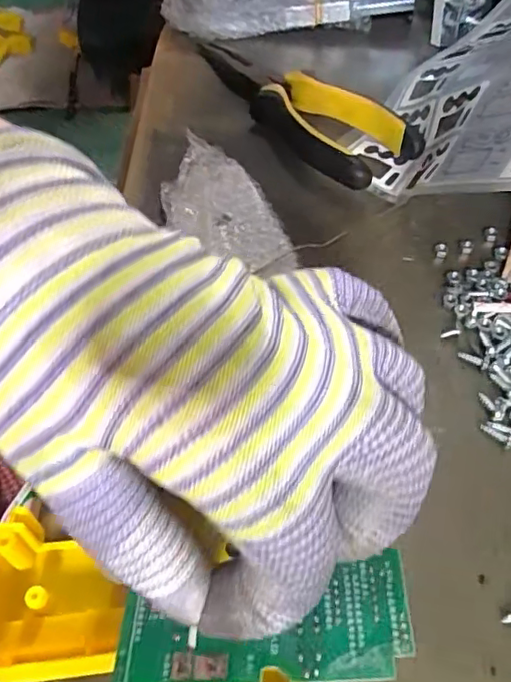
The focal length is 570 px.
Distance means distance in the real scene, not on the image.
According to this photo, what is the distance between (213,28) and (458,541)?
38.9cm

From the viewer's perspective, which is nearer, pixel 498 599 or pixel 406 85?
pixel 498 599

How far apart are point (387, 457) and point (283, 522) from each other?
0.032m

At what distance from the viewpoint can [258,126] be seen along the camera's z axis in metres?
0.354

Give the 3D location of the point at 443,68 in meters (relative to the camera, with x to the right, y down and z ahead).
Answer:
(0.113, -0.163, 0.337)

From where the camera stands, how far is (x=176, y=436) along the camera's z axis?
11.6 cm

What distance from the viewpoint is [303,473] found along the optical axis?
126 mm

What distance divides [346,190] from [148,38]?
605 millimetres

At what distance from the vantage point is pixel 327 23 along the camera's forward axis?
415mm

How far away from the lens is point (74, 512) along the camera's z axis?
137mm

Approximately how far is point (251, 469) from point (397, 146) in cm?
25.8

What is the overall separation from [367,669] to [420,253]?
0.660 ft

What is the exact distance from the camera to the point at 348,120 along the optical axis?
0.342 metres

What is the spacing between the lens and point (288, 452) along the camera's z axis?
0.124 metres

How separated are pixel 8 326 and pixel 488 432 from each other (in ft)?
0.601

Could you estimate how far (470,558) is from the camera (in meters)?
0.197

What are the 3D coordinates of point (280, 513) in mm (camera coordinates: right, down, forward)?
(6, 37, 122)

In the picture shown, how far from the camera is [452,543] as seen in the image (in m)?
0.198

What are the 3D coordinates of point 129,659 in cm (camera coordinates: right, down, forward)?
(-3.5, 8.9, 15.9)
